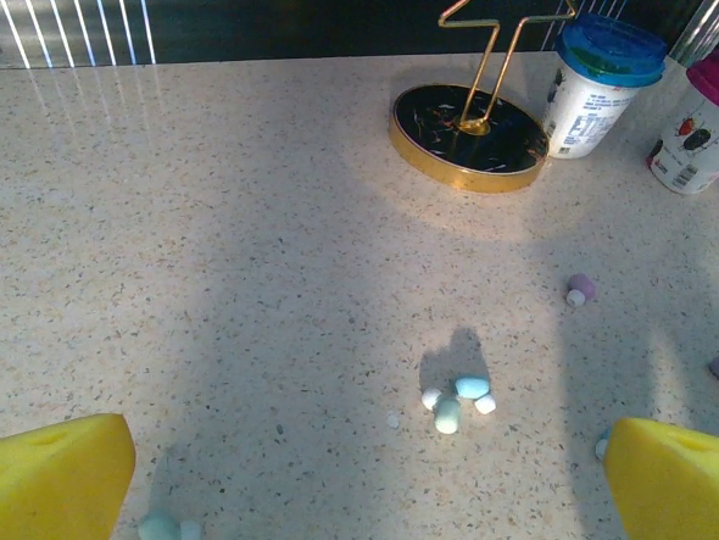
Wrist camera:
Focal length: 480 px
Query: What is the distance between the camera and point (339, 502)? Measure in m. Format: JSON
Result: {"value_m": 0.239}
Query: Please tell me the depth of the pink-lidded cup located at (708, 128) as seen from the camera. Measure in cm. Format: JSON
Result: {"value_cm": 42.0}
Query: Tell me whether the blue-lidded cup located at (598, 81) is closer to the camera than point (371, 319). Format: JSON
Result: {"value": false}
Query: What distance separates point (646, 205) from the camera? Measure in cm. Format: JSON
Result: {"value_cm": 44.9}
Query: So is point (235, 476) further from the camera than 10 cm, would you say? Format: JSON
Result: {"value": true}
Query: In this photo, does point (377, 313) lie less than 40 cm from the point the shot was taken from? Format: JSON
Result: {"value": true}
